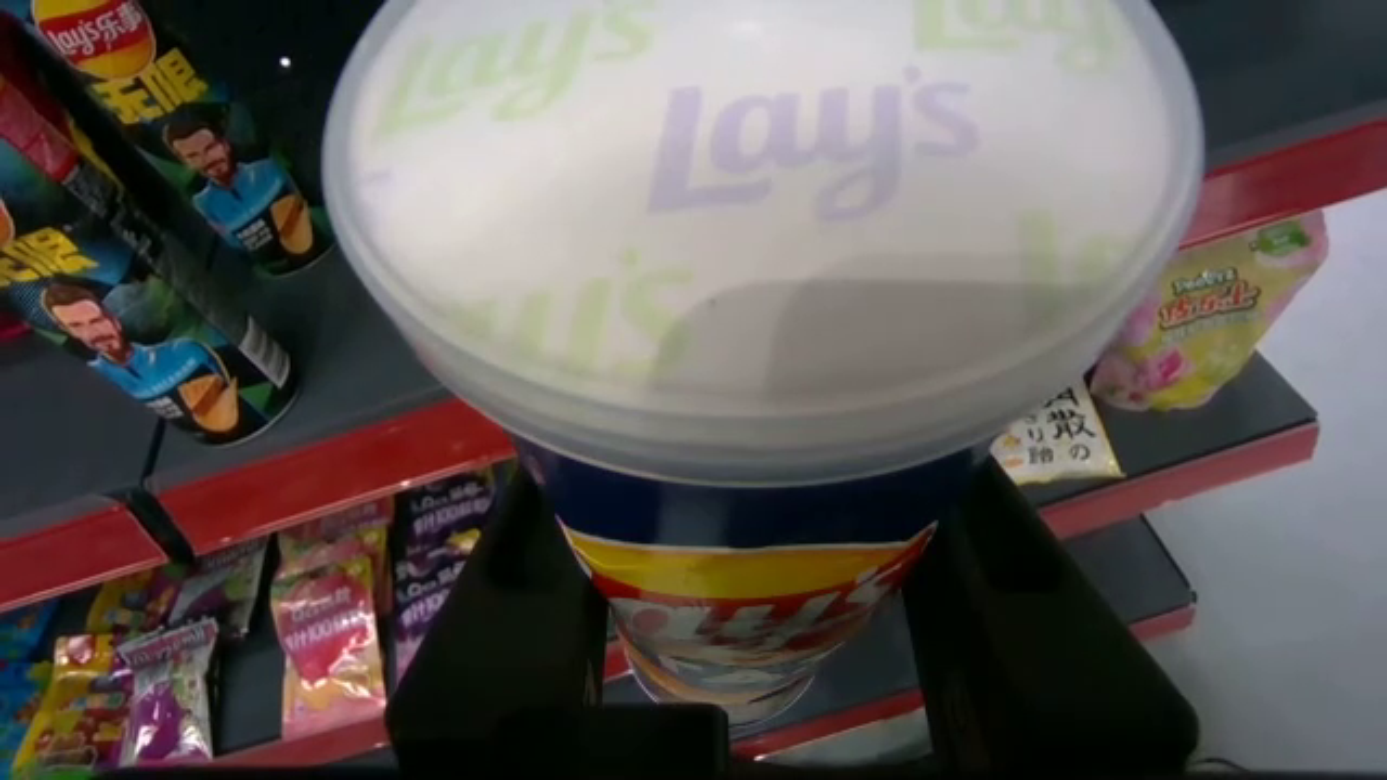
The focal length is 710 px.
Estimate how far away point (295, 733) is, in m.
0.711
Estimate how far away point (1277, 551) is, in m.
1.128
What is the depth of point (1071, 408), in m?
0.718
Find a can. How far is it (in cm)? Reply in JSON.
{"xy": [102, 284], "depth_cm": 29.0}
